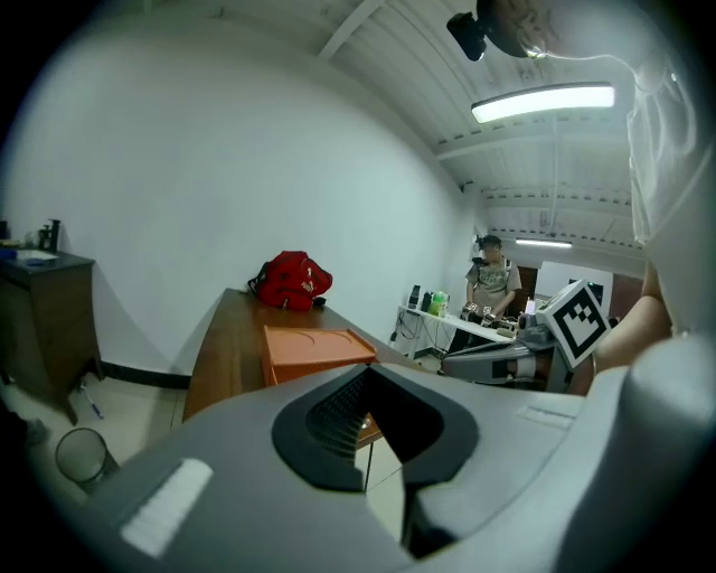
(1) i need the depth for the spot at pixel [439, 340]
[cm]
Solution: 230.9
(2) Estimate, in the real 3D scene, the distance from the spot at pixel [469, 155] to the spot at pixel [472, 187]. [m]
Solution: 0.666
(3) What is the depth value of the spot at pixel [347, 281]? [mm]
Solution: 1284
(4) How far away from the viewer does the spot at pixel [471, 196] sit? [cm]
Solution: 220.8
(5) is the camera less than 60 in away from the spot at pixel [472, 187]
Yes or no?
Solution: no
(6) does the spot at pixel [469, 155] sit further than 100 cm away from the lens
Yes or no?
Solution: yes
